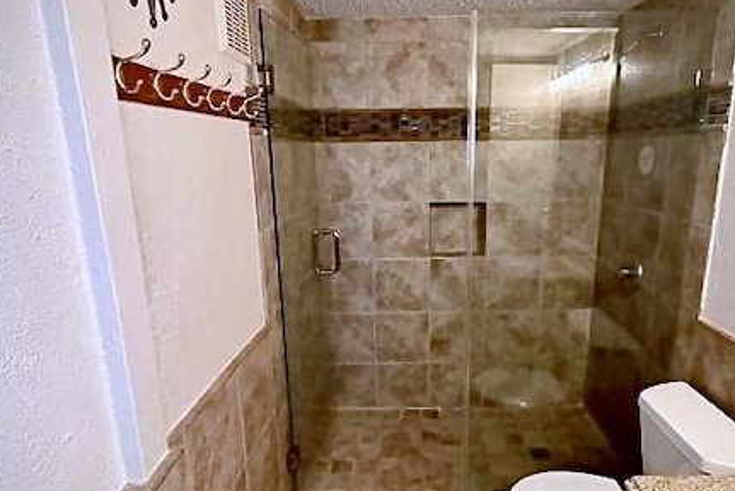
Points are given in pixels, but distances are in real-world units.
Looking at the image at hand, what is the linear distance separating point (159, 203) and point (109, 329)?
11.8 inches

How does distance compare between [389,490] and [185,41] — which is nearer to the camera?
[185,41]

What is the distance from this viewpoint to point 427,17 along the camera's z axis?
2378 mm

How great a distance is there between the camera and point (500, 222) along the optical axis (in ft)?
7.93

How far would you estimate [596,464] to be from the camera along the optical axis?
2.15 metres

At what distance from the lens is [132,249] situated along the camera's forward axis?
0.92m

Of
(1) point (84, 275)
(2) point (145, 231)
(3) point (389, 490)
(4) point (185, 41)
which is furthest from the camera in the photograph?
(3) point (389, 490)

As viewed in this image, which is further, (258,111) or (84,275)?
(258,111)

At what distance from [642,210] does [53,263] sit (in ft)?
6.88

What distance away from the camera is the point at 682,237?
1642 millimetres

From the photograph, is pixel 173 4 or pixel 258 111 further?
pixel 258 111

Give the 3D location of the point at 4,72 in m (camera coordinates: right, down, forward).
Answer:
(-0.49, -0.23, 0.72)

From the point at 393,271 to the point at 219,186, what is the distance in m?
1.43

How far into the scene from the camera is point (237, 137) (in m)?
1.52

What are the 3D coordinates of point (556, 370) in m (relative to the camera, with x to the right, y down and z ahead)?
(1.06, 0.70, 2.48)

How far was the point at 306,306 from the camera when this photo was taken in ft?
7.50

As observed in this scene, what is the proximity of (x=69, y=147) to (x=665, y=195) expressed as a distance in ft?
6.37

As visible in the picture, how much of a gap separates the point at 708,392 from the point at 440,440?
141 centimetres

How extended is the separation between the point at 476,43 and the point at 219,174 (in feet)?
4.41

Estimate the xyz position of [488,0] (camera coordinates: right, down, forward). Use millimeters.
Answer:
(555, -1097, 2113)

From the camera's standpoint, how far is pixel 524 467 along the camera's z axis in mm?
2126

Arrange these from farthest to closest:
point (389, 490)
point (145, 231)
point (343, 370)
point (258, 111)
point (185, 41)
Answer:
point (343, 370), point (389, 490), point (258, 111), point (185, 41), point (145, 231)

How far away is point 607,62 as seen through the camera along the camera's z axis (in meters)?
2.14
